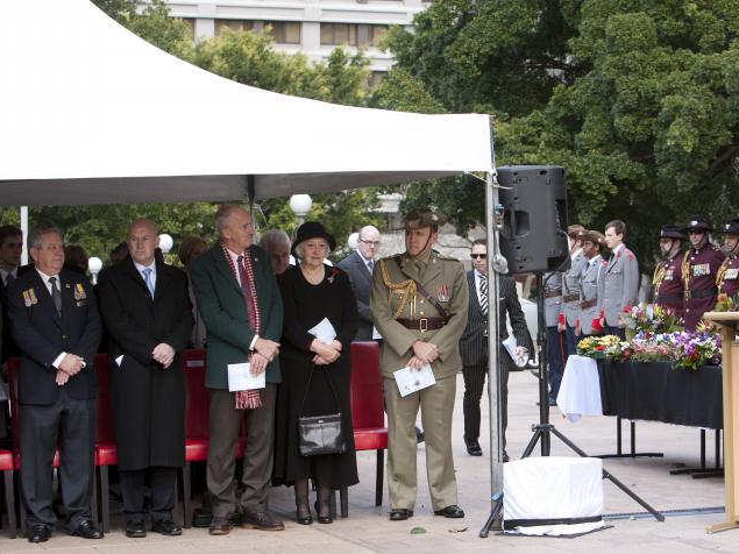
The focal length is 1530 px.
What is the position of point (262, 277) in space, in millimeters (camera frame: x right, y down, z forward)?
(-705, 4, 10149)

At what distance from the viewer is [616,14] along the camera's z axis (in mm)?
29566

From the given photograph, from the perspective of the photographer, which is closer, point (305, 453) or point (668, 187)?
point (305, 453)

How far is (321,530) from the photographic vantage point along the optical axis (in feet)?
33.0

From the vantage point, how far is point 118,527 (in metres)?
10.4

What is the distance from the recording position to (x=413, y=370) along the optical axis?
403 inches

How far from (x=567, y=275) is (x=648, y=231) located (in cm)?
1383

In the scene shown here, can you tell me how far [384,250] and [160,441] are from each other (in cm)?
5061

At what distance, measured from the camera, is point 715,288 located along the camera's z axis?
14.9m

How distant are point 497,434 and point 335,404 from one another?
1.10 meters

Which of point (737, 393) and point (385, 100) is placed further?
point (385, 100)

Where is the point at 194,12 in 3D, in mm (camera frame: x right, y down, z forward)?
(-8027, -12185, 70960)

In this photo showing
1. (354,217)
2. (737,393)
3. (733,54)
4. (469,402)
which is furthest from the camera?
(354,217)

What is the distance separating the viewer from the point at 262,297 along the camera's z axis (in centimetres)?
1009

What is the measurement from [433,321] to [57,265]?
2494mm

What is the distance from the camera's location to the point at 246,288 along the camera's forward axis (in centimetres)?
1010

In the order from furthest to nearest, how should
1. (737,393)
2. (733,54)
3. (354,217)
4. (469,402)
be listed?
(354,217) > (733,54) > (469,402) > (737,393)

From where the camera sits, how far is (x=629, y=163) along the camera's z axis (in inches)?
1158

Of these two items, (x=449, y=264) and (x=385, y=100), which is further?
(x=385, y=100)

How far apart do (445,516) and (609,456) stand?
11.9ft

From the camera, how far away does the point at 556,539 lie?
31.1 feet

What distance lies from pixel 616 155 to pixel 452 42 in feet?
17.3

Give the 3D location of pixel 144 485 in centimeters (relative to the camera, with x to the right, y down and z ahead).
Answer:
(-155, 145, 1069)
